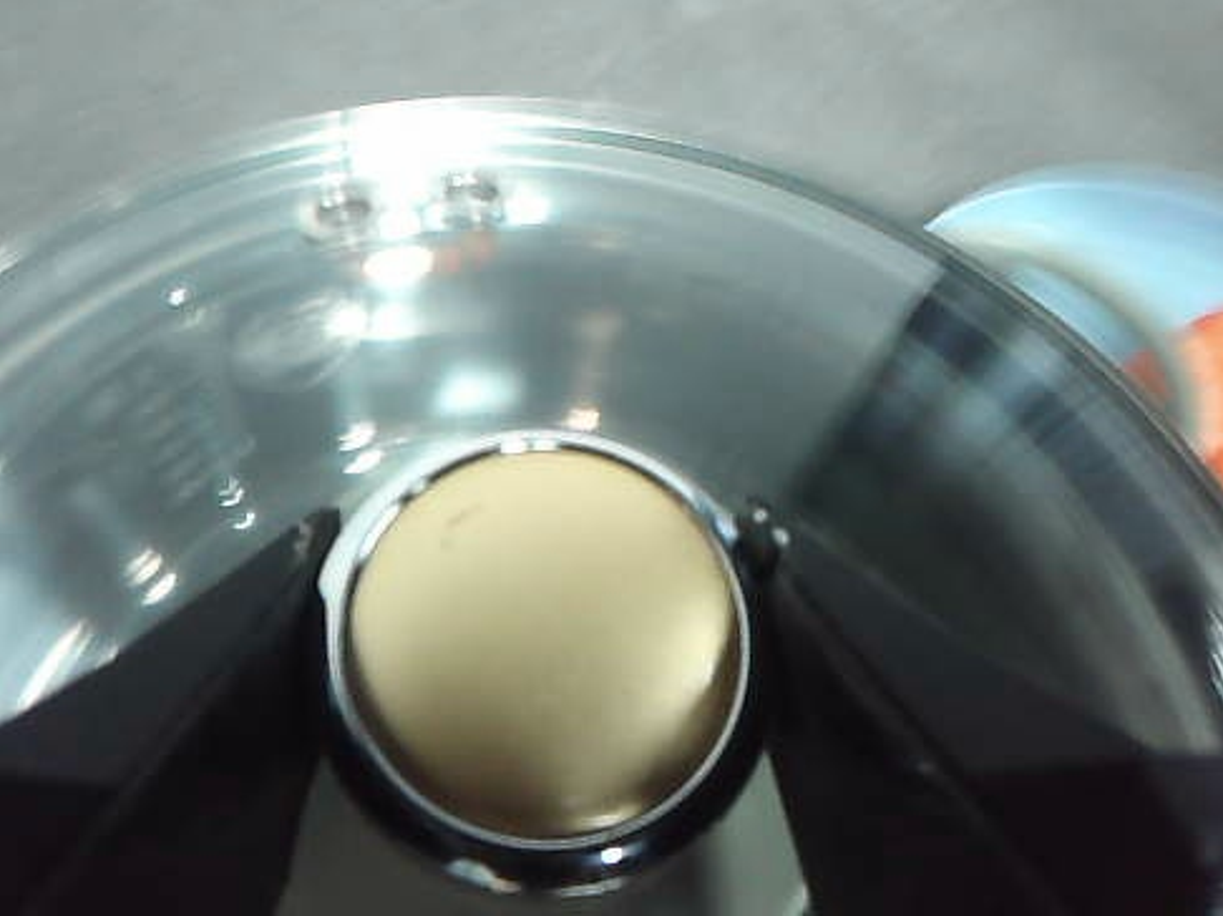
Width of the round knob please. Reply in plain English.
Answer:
Looks like 4 cm.
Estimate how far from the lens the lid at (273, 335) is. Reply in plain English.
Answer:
It's about 23 cm away.
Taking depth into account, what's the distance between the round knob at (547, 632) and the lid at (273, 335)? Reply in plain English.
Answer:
Best guess: 14 cm.
